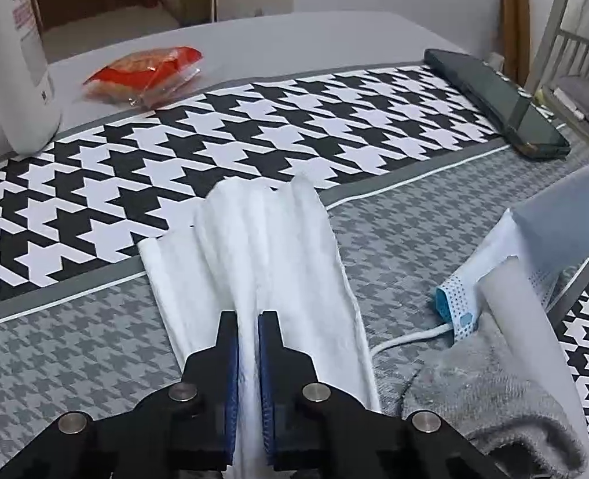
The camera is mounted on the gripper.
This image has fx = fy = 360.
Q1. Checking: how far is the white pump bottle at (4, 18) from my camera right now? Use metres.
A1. Around 0.114 metres.

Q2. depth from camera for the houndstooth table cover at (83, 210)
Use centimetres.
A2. Around 15.7 centimetres.

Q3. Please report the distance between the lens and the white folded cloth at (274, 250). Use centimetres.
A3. Around 14.0 centimetres.

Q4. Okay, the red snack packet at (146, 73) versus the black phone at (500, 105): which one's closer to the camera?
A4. The red snack packet.

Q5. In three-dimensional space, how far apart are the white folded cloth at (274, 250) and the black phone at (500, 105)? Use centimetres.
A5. Around 24.8 centimetres.

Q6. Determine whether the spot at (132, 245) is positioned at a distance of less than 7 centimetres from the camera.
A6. Nope.

